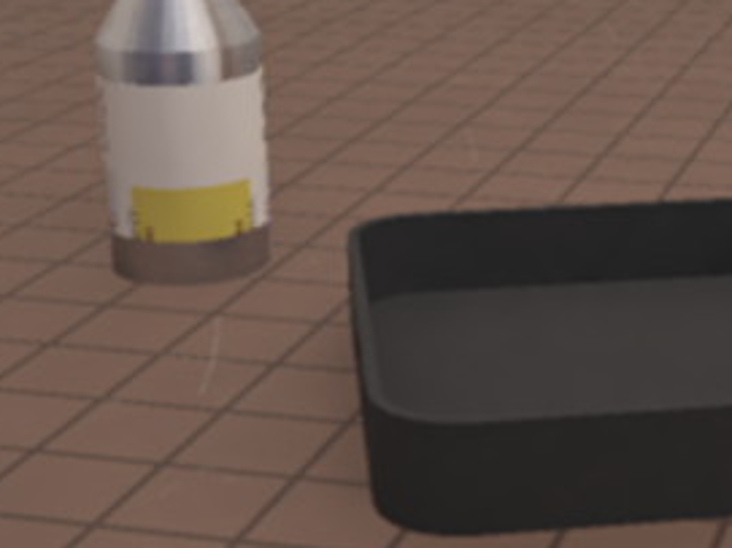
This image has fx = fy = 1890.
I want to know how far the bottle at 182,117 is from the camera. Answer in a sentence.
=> I'd say 60.8 cm.
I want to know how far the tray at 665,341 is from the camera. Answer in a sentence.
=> I'd say 54.9 cm.
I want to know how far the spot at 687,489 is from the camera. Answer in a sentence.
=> I'd say 44.0 cm.
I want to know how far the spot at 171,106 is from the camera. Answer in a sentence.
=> I'd say 60.7 cm.
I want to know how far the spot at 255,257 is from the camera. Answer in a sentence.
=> I'd say 63.5 cm.
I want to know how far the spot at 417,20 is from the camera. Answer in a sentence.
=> I'd say 105.9 cm.
